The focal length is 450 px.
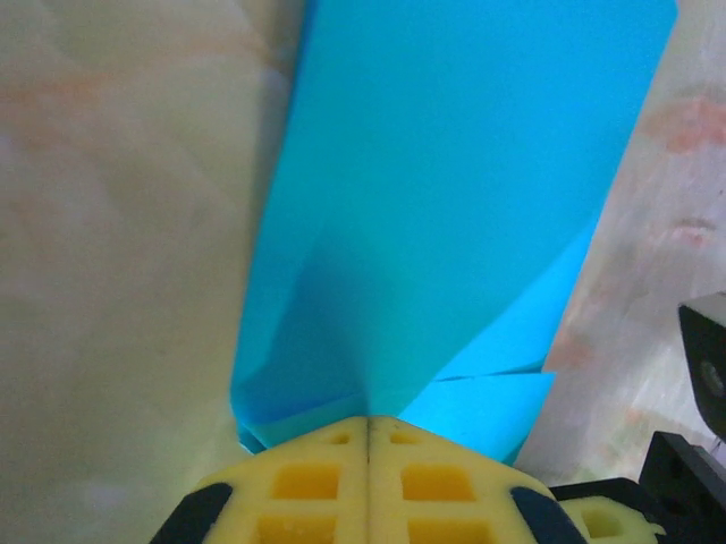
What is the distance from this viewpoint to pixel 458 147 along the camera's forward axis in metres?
0.091

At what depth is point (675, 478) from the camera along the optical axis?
0.147 metres

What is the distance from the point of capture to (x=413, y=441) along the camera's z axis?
7.9 centimetres

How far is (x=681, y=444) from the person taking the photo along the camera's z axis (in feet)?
0.505

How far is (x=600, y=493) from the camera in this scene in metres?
0.138

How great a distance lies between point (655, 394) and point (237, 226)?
285mm

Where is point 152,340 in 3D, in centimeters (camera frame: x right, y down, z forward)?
(-2.9, 0.9, 6.1)

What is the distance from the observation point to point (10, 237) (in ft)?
0.156

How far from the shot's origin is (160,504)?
0.223 feet

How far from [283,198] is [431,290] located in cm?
4.3

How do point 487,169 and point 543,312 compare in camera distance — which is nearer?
point 487,169

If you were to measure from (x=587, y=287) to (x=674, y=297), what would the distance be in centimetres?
11.6

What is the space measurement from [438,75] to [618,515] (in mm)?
132

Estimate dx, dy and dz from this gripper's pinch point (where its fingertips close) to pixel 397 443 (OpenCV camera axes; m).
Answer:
(0.005, 0.001, -0.016)

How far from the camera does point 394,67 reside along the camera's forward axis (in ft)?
0.245

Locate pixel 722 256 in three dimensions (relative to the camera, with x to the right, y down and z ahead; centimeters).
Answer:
(22.8, -1.0, 28.0)

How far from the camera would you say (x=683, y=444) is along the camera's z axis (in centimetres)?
15.4

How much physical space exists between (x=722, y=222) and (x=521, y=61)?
0.238 m

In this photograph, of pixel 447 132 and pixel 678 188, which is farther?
pixel 678 188

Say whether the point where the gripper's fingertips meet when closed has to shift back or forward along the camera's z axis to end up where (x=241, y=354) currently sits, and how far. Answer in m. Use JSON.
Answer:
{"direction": "back", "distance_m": 0.025}

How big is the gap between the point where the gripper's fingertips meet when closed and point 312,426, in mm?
15

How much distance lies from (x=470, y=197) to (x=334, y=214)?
0.122 feet

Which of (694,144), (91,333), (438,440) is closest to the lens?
(91,333)

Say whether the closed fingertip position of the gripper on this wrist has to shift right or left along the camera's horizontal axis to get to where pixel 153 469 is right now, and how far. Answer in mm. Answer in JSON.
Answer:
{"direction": "left", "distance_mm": 32}

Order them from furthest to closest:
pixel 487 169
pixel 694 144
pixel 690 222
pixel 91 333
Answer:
1. pixel 690 222
2. pixel 694 144
3. pixel 487 169
4. pixel 91 333

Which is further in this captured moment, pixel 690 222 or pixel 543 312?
pixel 690 222

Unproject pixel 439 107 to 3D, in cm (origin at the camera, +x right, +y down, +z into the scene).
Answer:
(1.5, -3.1, 8.4)
